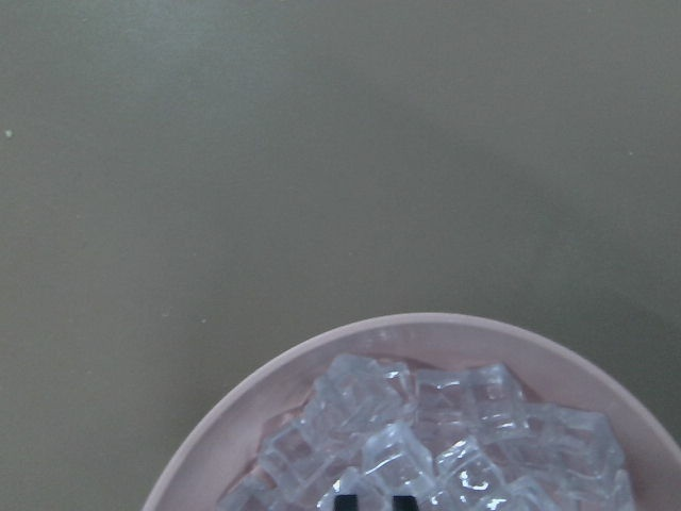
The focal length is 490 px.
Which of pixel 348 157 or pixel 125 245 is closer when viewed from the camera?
pixel 125 245

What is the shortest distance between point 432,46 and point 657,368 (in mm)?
232

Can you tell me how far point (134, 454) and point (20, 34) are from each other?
0.24 m

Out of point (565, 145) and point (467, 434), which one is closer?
point (467, 434)

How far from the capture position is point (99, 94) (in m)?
0.28

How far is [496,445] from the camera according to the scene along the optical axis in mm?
192

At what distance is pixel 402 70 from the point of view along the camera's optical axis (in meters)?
0.31

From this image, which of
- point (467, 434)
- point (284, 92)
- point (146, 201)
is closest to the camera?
point (467, 434)

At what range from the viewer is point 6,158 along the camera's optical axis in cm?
26.5

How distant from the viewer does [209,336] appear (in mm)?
253

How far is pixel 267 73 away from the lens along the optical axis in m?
0.29

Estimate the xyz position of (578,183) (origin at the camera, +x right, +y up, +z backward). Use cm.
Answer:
(14.4, 4.5, -29.9)

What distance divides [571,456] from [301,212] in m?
0.17

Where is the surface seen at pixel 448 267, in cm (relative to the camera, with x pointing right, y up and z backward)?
(6.0, -0.5, -27.7)

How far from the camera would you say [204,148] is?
0.913 feet

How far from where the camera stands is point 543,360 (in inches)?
8.12

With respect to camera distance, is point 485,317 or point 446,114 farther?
point 446,114

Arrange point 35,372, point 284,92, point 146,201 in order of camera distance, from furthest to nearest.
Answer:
point 284,92, point 146,201, point 35,372

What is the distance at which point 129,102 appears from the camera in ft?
0.92

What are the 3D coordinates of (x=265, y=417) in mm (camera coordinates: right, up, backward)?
(-29, -62, -193)

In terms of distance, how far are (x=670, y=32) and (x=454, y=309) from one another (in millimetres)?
255

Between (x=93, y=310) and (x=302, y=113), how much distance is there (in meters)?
0.16

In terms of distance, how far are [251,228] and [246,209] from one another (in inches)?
0.45
